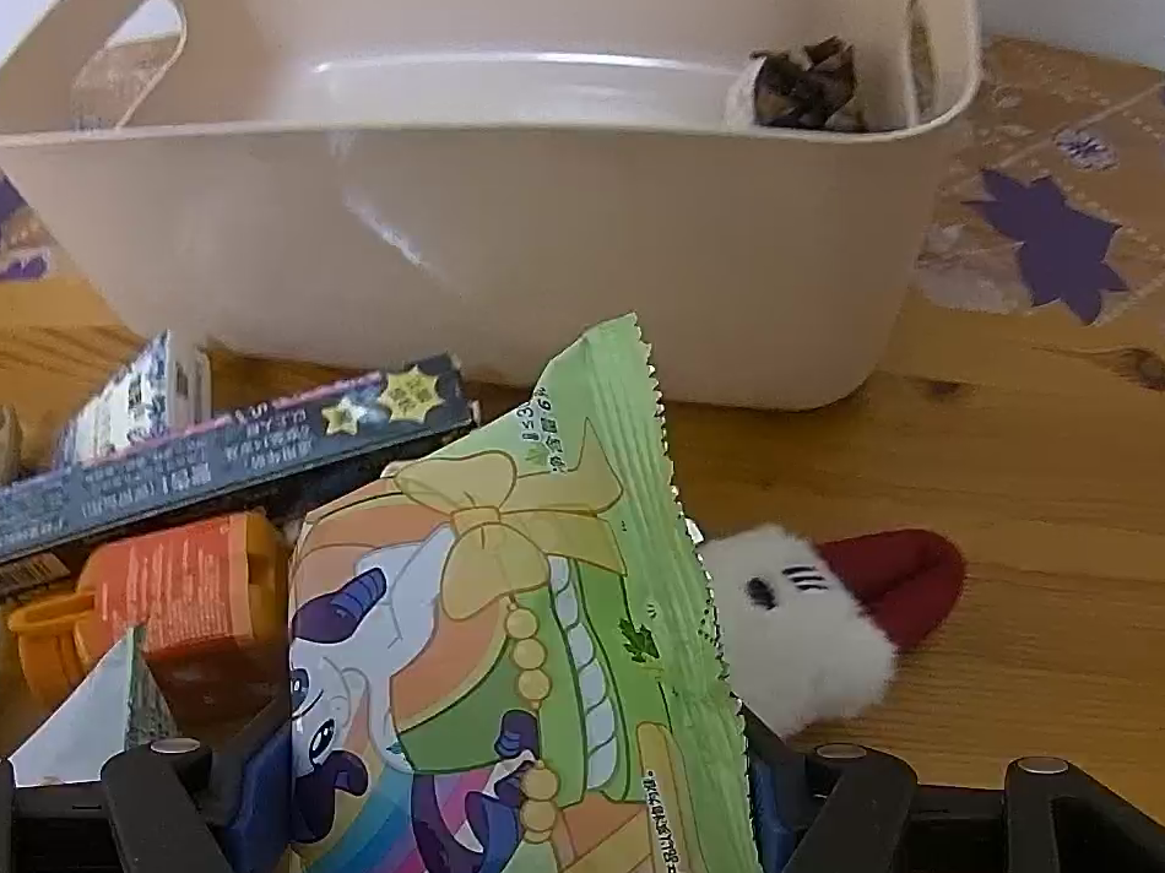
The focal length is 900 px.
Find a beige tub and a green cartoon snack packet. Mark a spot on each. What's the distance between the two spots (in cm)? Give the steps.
Beige tub: at (483, 129), depth: about 18.8 cm
Green cartoon snack packet: at (520, 681), depth: about 10.5 cm
Gap across the image: about 10.1 cm
Depth gap = 18.8 - 10.5 = 8.3 cm
Total distance = sqrt(gap across the image^2 + depth gap^2) = sqrt(10.1^2 + 8.3^2) = 13.1 cm
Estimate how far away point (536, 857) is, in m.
0.097
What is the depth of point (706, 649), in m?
0.102
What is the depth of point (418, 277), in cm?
23.9
